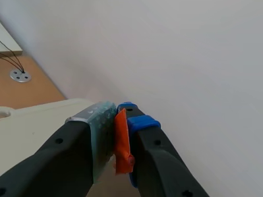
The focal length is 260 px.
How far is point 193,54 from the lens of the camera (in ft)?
2.048

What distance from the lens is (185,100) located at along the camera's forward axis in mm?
661

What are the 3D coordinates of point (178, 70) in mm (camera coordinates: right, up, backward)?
(121, 70, -657)

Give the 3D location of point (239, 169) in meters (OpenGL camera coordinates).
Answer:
(0.257, -0.170, -0.601)

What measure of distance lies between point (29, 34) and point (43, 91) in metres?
0.269

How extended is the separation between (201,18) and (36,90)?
638 mm

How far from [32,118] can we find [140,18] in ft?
1.248

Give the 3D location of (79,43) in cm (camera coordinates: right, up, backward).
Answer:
(-17.4, 18.4, -88.1)

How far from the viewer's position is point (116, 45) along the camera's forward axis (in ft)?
2.548

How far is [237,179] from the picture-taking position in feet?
1.991

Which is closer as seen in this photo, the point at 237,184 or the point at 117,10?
the point at 237,184

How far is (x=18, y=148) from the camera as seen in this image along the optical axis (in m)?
0.483

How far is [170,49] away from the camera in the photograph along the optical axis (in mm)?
662

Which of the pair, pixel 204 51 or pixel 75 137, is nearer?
pixel 75 137

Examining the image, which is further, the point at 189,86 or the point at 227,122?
the point at 189,86

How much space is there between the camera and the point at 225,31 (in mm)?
565

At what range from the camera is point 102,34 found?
806 millimetres

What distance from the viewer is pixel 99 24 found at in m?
0.806

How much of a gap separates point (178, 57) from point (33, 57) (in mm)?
676

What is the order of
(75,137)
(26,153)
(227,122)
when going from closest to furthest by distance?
(75,137)
(26,153)
(227,122)

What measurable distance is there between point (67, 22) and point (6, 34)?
0.375m

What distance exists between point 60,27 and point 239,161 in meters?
0.728

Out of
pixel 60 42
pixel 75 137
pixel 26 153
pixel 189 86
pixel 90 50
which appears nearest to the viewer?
pixel 75 137
